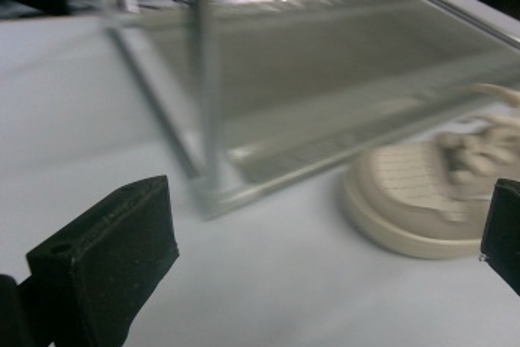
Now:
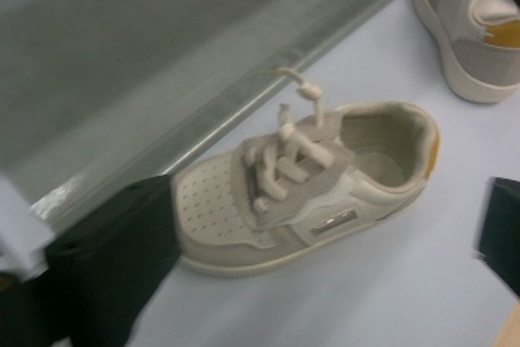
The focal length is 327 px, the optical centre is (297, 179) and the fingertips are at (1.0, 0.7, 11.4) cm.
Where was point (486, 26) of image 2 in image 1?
out of view
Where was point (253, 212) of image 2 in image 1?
[450, 182]
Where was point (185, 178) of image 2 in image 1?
[377, 150]
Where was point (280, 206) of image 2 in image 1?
[480, 181]
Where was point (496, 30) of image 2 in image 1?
out of view
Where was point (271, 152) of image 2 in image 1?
[473, 138]
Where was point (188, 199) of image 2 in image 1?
[383, 164]
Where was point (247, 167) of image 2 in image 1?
[443, 149]
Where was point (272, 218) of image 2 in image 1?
[472, 190]
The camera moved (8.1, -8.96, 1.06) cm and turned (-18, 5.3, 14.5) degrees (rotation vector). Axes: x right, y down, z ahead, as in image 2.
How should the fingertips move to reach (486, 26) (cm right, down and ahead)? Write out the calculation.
Same point in image 1: out of view, so can't triangulate
Estimated depth ~ 22.7 cm
Right of the camera = (x - centre x) * depth / focal length = (486 - 297) * 22.7 / 327 = 13.1 cm
Down from the camera = (y - centre y) * depth / focal length = (26 - 179) * 22.7 / 327 = -10.6 cm
From the fingertips = (right, down, depth) - fingertips = (13.1, -10.6, 22.7) - (1.0, 0.7, 11.4) = (12.1, -11.3, 11.3) cm
Is that point where the fingertips would close? no
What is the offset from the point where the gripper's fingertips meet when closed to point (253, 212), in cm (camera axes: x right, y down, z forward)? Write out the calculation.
Same point in image 1: (450, 182)
Lens distortion: small
Without the rotation = (450, 182) rotated by (18, -5.3, -14.5) degrees = (406, 42)
Shift in y = 42 - 212 = -170 px
Pixels from centre = 42 - 179 = -137 px
Depth = (focal length * move down - pixels from centre * move ahead) / shift = (327 * (-8.96) - (-137) * 1.06) / (-170) = (-2929.92 - (-145.22)) / (-170) = -2784.7 / (-170) = 16.4 cm
Right of the camera = (x - centre x) * depth / focal length = (253 - 297) * 16.4 / 327 = -2.2 cm
Down from the camera = (y - centre y) * depth / focal length = (212 - 179) * 16.4 / 327 = 1.7 cm
From the fingertips = (right, down, depth) - fingertips = (-2.2, 1.7, 16.4) - (1.0, 0.7, 11.4) = (-3.2, 1.0, 5.0) cm
Is that point where the fingertips would close? no
